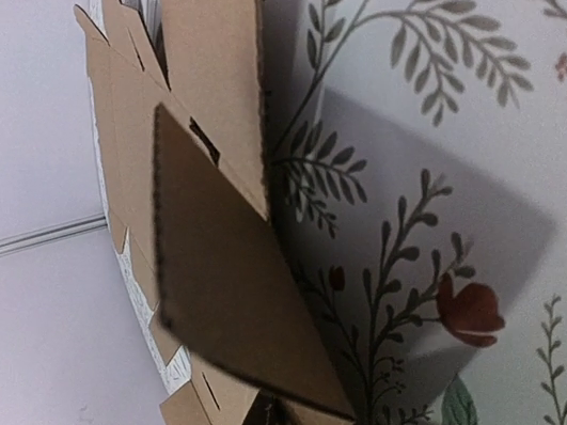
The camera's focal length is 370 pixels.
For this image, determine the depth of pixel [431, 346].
58 mm.
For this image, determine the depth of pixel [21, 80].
469 mm.
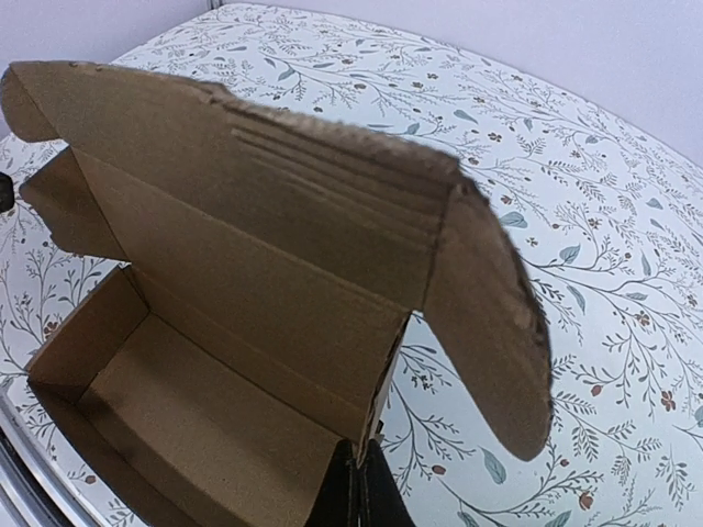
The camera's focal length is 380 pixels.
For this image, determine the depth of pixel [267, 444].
189 mm.
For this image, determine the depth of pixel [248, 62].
460 mm.
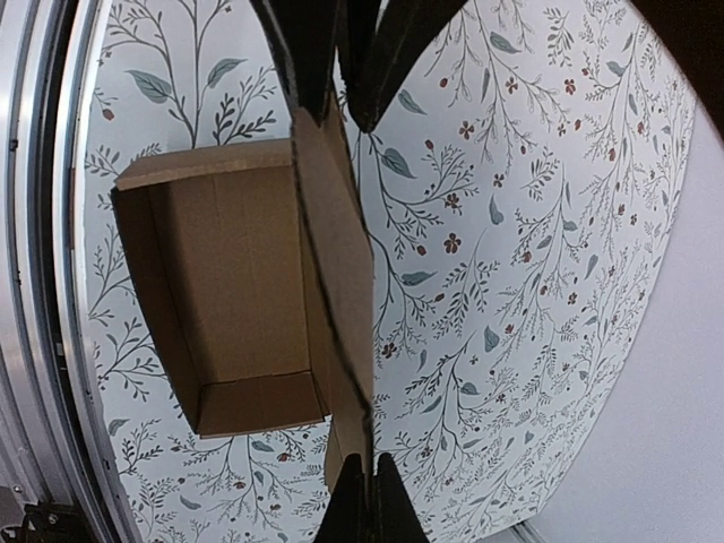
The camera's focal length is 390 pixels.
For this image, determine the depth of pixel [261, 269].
247 mm.
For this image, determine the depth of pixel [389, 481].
76 mm.
